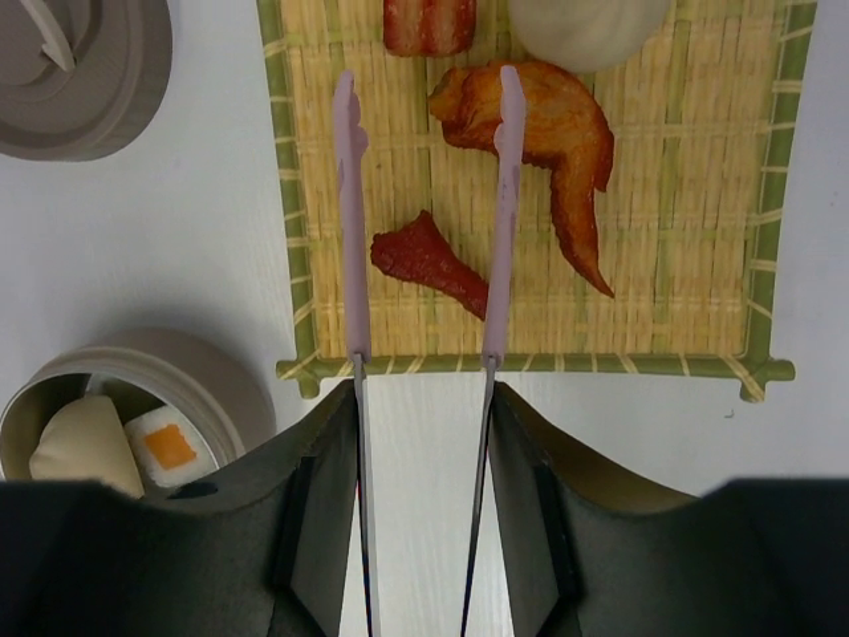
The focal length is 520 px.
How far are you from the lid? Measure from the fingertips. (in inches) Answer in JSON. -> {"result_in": 8.1}
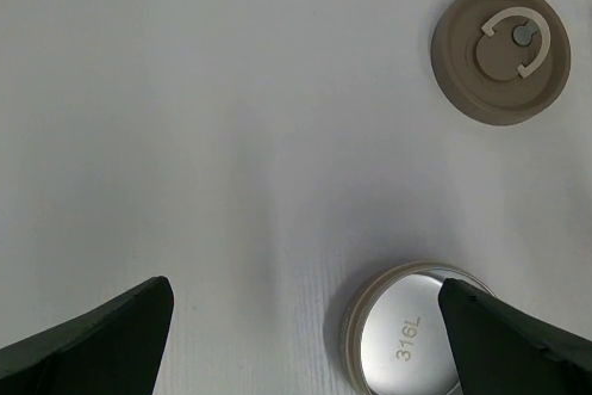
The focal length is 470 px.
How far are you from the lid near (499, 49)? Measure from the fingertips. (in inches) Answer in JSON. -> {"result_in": 12.4}
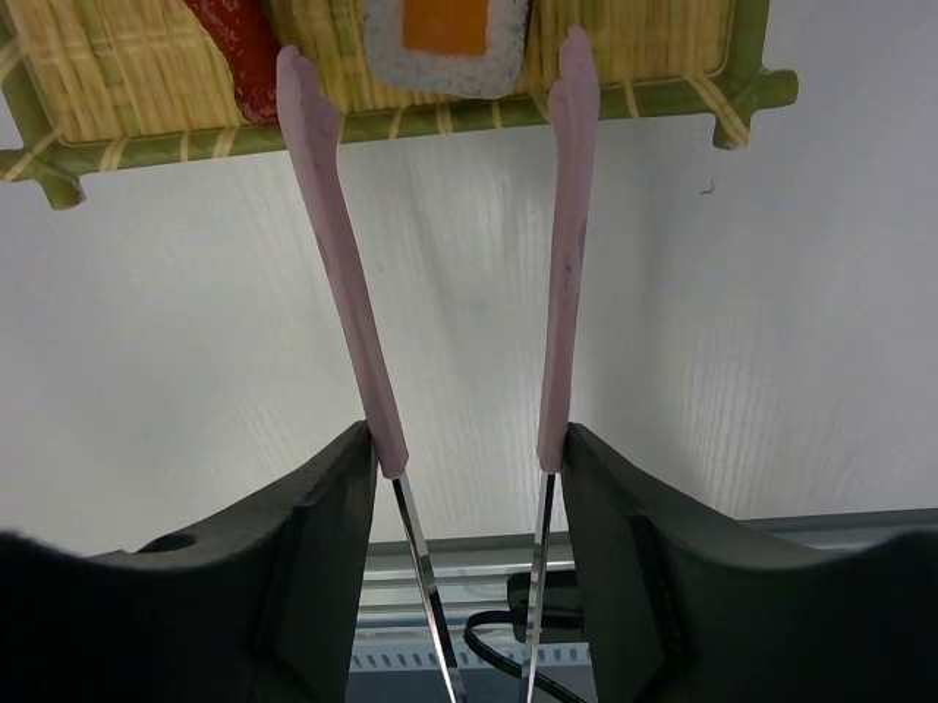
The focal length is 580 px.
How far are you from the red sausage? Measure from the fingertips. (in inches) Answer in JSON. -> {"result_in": 4.8}
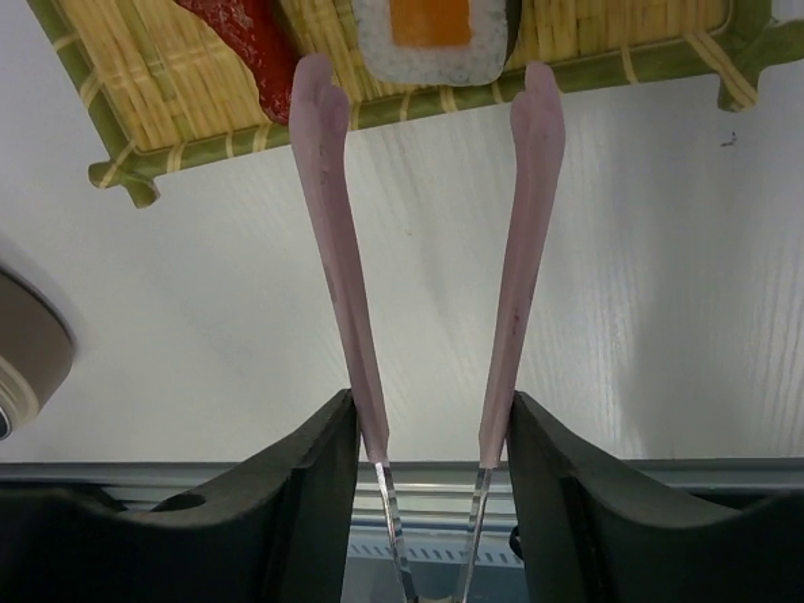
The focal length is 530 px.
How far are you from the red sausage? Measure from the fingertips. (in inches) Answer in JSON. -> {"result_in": 4.7}
